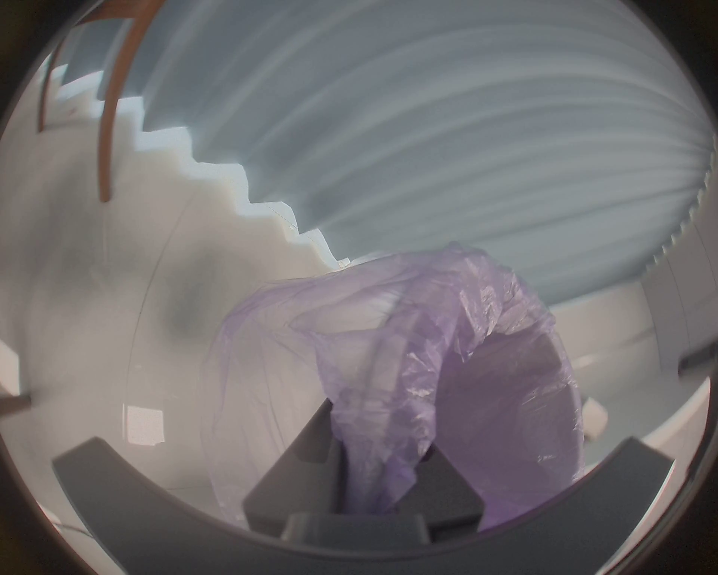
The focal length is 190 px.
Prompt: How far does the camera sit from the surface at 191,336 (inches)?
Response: ~12.8in

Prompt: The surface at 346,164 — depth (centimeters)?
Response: ~50.2cm

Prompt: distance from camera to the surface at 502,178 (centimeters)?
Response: ~43.6cm

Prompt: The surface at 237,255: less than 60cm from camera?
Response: yes

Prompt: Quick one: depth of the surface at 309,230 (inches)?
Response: ~25.2in

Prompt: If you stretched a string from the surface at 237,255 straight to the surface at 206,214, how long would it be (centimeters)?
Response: ~13.8cm

